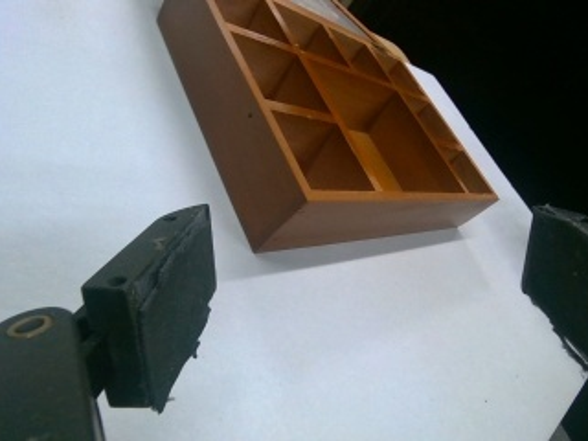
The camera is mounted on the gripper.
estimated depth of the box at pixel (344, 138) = 9.8 inches.
